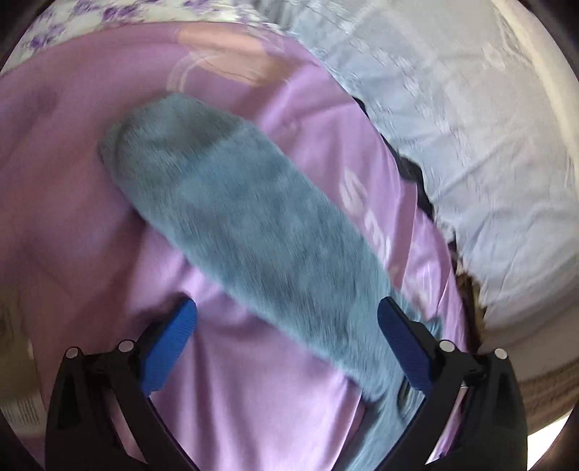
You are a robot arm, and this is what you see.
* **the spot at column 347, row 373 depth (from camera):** 15.7 centimeters
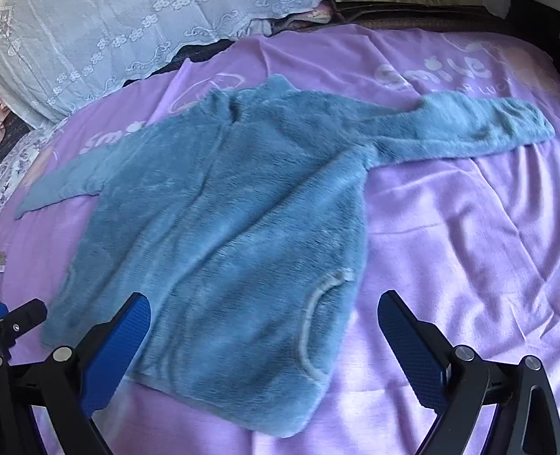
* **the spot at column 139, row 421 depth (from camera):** 16.1 centimeters
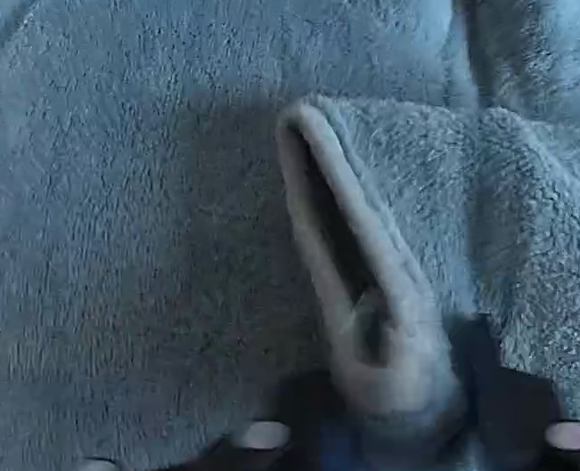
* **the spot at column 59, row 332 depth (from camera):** 11.2 centimeters
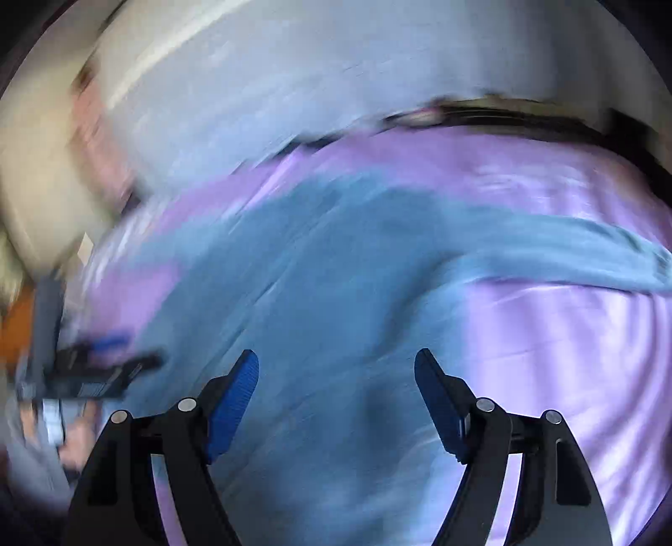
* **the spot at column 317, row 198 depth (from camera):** 39.4 centimeters
